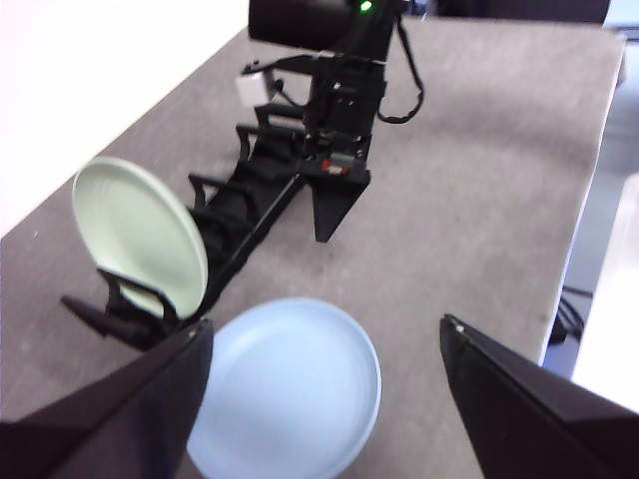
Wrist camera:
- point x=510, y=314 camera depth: 46.9 centimeters
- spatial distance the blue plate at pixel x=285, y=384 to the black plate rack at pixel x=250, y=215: 23.1 centimeters
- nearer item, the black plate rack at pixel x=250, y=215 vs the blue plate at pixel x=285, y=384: the blue plate
